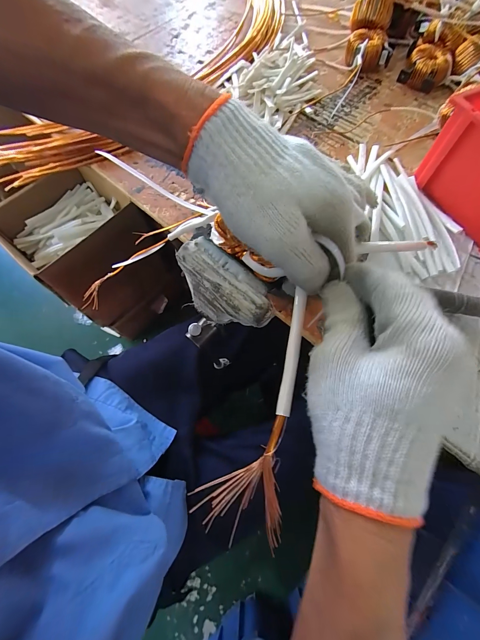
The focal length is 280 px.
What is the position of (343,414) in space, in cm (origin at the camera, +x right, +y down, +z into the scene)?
(5.4, 4.9, 14.5)

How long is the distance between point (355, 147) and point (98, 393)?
0.597 m

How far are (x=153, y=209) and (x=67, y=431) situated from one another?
336 mm

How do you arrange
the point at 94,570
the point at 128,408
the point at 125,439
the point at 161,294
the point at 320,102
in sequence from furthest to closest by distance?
the point at 161,294
the point at 320,102
the point at 128,408
the point at 125,439
the point at 94,570

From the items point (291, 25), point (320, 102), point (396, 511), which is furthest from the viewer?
point (291, 25)

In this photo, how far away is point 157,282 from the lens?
41.14 inches

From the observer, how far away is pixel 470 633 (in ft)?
1.307

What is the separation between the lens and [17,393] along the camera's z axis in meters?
0.247

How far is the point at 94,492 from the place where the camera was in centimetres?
30.1

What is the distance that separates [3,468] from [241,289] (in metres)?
0.251

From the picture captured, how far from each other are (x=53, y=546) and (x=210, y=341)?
0.342 meters

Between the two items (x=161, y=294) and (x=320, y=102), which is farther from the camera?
(x=161, y=294)

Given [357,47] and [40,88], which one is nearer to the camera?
[40,88]

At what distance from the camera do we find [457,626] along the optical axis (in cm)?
42.1

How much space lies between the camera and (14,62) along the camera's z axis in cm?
15.9

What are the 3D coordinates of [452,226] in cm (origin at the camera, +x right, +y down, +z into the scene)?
(30.3, -13.3, 39.5)

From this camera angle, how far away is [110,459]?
322 mm

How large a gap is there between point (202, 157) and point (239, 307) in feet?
0.387

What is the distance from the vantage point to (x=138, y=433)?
1.301ft

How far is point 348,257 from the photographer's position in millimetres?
197

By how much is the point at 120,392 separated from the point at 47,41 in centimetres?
41.1

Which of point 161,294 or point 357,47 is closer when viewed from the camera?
point 357,47

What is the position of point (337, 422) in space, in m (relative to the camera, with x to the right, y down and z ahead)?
(0.052, 0.054, 0.146)
